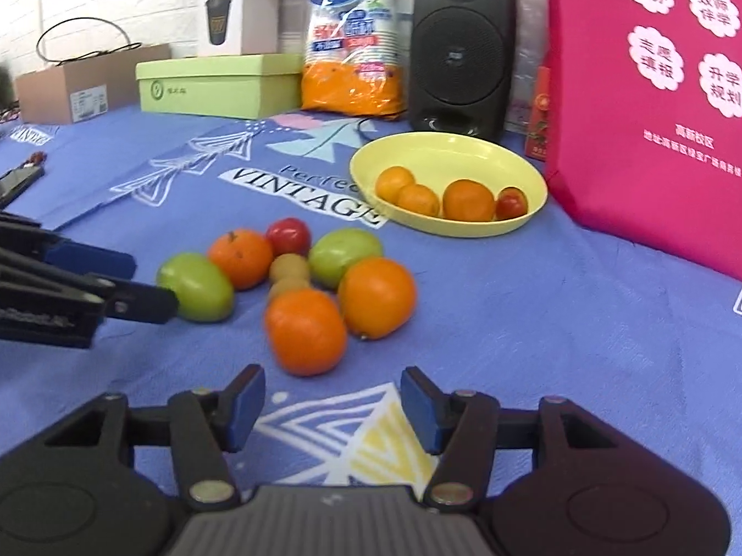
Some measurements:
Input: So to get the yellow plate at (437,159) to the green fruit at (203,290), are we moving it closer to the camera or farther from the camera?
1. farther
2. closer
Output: 2
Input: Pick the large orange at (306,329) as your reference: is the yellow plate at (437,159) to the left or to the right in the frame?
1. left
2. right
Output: 2
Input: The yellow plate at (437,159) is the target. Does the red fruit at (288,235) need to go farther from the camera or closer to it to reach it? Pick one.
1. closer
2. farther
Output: 2
